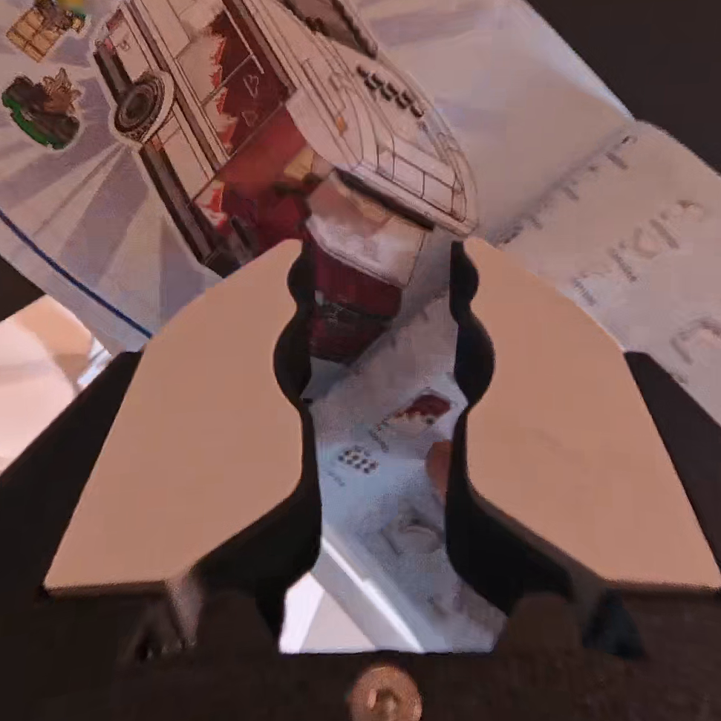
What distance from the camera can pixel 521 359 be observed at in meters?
0.092

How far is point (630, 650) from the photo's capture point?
0.061 metres

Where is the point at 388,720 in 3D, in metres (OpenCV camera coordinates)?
(0.003, 0.031, 0.057)

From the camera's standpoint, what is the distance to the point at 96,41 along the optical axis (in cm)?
14.2

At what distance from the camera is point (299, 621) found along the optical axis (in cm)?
34.3

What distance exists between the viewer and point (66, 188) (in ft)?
0.484

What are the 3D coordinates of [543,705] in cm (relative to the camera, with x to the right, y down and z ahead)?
(1.5, 2.8, 5.3)

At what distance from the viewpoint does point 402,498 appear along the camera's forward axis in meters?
0.161

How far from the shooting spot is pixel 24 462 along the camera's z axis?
8.0 cm

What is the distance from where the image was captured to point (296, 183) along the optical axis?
0.480 feet

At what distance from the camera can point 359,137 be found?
0.477 feet
